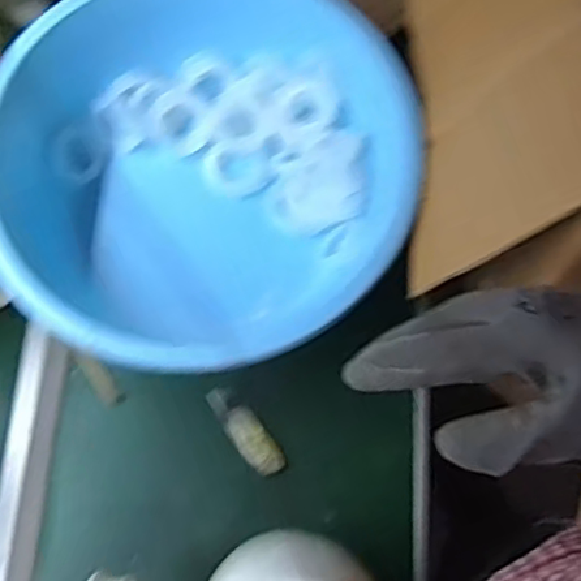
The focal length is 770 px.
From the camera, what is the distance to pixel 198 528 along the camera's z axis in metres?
0.689

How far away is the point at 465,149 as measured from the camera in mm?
586

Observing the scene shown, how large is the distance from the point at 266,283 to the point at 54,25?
0.312m

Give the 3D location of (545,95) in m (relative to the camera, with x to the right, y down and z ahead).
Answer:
(0.172, -0.132, 0.517)

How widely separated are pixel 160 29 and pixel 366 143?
0.769 ft

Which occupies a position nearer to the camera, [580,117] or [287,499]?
[580,117]

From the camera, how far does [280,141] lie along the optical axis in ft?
2.480

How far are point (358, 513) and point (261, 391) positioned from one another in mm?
136

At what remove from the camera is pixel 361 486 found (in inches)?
27.10

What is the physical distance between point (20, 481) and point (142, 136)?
1.135ft

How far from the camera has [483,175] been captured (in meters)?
0.552

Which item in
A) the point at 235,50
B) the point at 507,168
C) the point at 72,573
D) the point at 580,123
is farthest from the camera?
the point at 235,50

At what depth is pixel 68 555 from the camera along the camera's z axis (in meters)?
0.664

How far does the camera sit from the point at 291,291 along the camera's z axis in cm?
74.4

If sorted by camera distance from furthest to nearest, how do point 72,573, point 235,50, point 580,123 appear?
point 235,50
point 72,573
point 580,123

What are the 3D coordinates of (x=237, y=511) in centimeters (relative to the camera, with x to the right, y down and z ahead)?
(-4.7, 19.6, 69.3)

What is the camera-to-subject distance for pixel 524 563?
19.72 inches

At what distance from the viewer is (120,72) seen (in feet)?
2.442

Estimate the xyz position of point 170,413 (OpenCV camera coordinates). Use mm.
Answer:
(-111, 113, 708)

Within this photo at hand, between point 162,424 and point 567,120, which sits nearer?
point 567,120

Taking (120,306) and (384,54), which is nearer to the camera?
(384,54)

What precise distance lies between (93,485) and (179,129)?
352 mm

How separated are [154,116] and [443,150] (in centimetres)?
30.5
